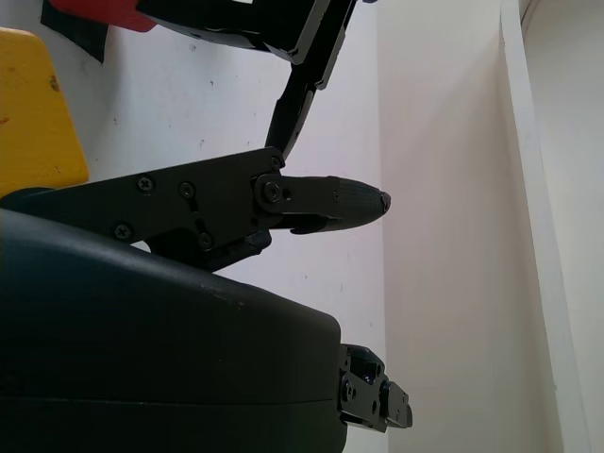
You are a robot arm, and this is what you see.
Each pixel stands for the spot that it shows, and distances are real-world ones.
[request] Straight-line distance, the spot at 287,352 to the spot at 199,394? A rough figure will do.
[reply] About 2 centimeters.
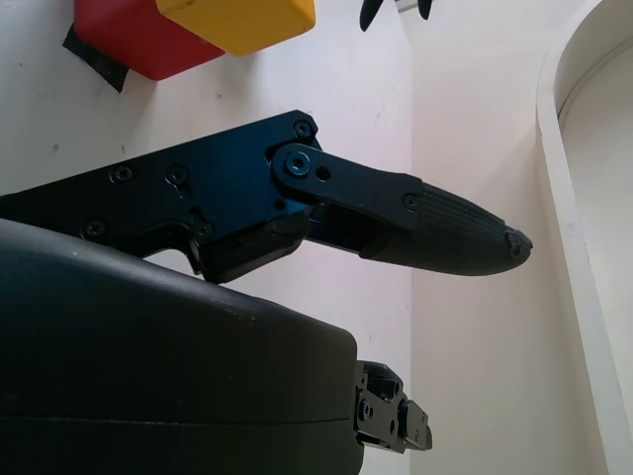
[request] Straight-line distance, the spot at 483,140 to the spot at 66,225? A rough figure will do.
[reply] About 94 centimeters.
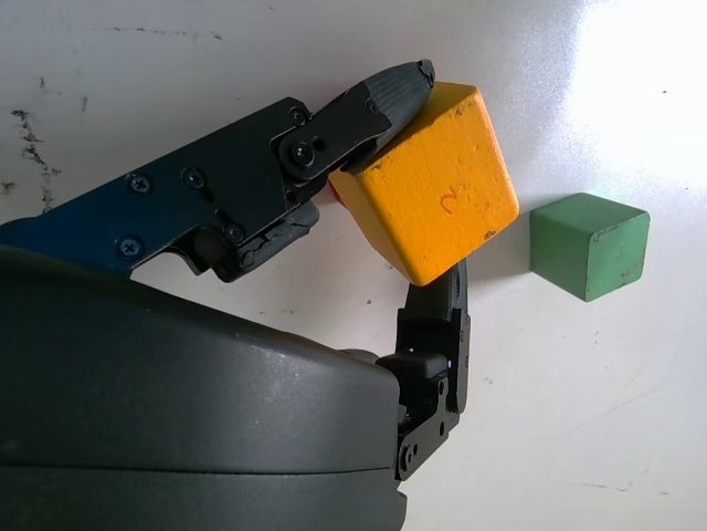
[request] Straight-line distance, the spot at 183,114 to the spot at 506,126? A rough figure will do.
[reply] About 17 centimeters.
